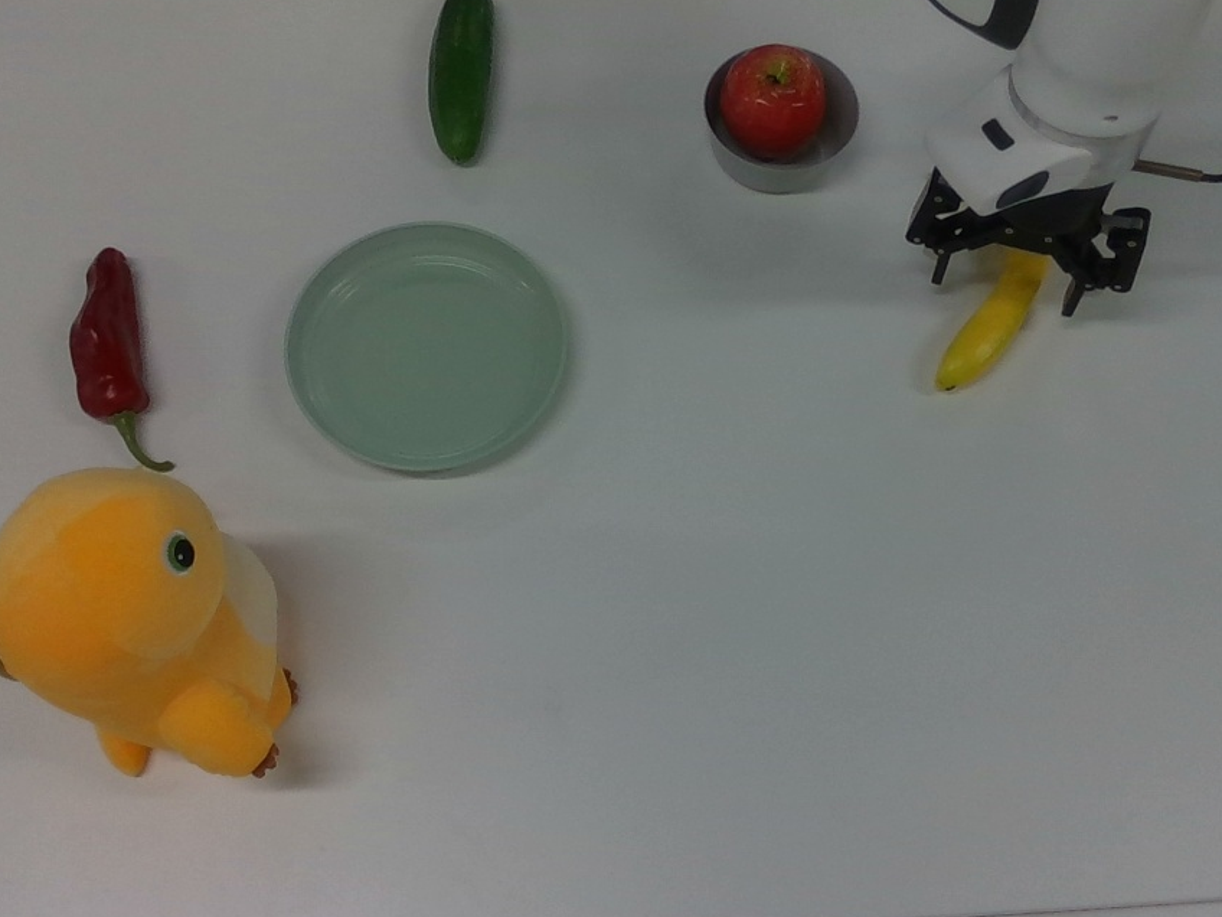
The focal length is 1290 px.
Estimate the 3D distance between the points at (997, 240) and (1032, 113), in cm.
14.1
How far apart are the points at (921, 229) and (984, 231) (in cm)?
4.5
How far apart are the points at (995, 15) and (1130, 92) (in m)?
0.084
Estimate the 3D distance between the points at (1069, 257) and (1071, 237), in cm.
1.5
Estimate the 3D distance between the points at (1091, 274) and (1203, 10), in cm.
24.2
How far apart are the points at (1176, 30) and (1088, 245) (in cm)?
23.4
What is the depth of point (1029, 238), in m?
0.860
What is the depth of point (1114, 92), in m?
0.693
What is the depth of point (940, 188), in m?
0.852
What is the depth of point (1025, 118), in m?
0.738
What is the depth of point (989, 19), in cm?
70.4
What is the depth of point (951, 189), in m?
0.853
